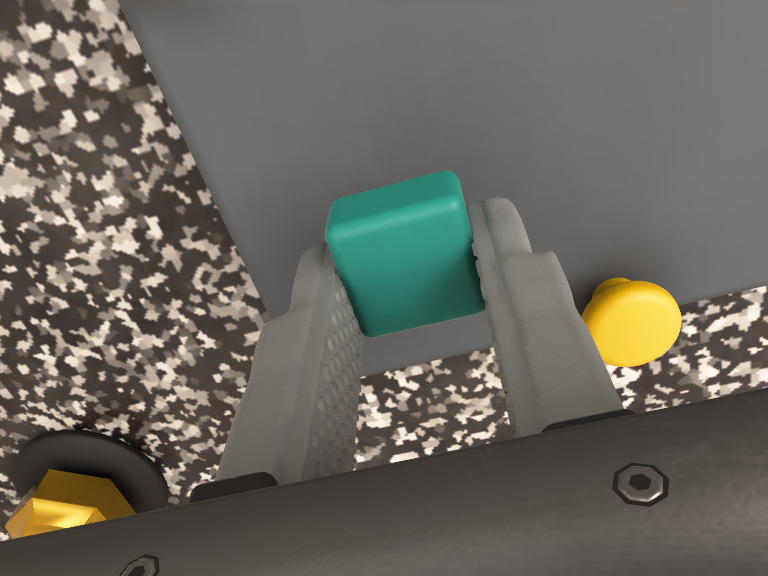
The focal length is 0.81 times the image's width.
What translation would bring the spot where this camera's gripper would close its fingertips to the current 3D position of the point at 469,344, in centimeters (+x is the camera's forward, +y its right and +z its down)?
(5.9, 2.2, 2.6)

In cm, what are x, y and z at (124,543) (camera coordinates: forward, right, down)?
(6.9, -2.8, 2.8)

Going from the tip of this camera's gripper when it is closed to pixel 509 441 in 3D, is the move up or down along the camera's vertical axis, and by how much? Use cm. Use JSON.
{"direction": "down", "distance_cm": 2.3}

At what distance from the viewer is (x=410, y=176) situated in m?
0.18

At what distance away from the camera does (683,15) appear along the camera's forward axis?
15.6 centimetres

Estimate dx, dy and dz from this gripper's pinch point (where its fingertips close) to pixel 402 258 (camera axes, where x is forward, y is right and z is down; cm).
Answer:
(-2.0, -0.3, 0.1)

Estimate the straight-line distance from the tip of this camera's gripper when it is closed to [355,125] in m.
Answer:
0.04

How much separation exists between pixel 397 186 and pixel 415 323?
0.03m

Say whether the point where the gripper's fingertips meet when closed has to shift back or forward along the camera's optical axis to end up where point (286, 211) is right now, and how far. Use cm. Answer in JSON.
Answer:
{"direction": "forward", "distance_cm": 3.4}

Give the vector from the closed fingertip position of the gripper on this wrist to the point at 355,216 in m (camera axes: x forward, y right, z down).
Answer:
(-0.021, -0.013, -0.007)

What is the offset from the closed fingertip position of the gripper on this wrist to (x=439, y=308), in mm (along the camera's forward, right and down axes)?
(-14, 5, 12)

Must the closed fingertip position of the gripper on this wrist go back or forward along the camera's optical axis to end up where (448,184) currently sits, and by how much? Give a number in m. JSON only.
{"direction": "back", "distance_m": 0.021}

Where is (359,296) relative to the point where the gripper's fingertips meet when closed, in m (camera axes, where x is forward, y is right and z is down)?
(-0.015, -0.012, 0.009)

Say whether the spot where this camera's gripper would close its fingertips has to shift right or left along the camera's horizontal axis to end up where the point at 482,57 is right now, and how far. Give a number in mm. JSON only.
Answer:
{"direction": "right", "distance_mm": 18}

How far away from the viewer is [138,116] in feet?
0.67

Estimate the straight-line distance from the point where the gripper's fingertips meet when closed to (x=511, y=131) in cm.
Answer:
4.9

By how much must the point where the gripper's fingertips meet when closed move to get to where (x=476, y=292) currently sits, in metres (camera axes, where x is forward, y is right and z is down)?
(-0.016, 0.013, 0.009)

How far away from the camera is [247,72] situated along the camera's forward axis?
16.6 centimetres

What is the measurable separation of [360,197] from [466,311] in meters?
0.03

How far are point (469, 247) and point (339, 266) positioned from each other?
2.8 cm
